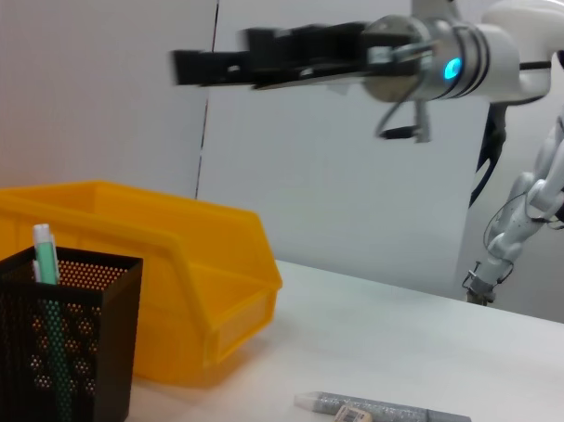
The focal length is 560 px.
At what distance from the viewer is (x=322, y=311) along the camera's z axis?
646 millimetres

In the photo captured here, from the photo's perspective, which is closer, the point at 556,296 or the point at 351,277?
the point at 351,277

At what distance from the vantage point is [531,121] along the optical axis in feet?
7.563

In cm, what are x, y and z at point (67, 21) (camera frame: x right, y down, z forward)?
(-20.9, -18.5, 55.5)

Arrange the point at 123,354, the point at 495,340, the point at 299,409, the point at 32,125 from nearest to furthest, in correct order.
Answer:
the point at 123,354 < the point at 299,409 < the point at 32,125 < the point at 495,340

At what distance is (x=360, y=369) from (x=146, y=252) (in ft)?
0.745

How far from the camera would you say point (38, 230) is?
33.0 centimetres

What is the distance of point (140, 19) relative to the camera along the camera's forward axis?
66.4cm

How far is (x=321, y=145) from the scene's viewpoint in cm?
82.1

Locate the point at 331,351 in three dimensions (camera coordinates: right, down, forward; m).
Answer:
(0.047, 0.134, 0.540)

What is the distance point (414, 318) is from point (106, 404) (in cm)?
42.0

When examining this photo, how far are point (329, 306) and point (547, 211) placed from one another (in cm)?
131.5

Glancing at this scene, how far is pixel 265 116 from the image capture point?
0.835 m

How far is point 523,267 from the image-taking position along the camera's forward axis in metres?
2.310

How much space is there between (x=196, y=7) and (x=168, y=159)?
211 mm

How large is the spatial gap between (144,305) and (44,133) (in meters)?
0.236

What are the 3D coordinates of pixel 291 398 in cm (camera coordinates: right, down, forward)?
(0.7, 14.6, 44.1)

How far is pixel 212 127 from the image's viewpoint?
0.857 m

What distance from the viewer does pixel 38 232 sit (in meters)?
0.330

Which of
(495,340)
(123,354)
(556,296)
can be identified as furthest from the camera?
(556,296)

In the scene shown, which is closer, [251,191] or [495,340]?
[495,340]

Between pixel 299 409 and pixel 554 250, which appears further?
pixel 554 250

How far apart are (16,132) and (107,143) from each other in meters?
0.135
